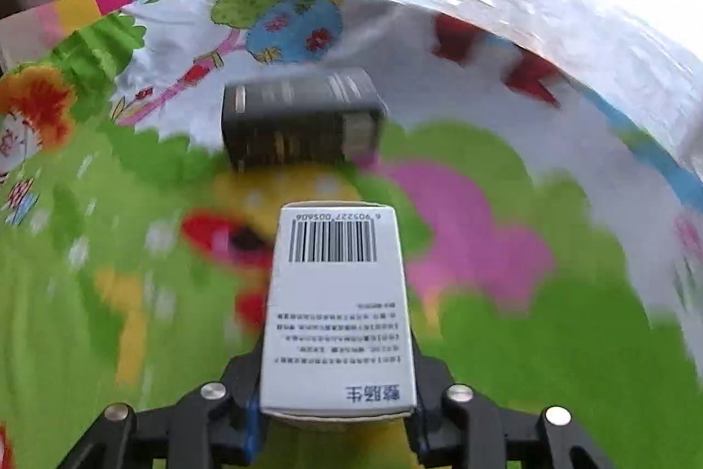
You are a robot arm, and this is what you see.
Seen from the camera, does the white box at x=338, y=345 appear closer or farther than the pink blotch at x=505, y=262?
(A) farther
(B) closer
(B)
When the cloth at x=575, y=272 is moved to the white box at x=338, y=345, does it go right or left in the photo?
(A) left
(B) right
(A)
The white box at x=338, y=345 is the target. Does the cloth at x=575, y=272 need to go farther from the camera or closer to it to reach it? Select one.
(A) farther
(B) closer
(B)
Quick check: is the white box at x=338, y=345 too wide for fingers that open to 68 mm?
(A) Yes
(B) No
(B)
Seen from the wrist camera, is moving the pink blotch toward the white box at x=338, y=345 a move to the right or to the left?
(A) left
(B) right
(A)
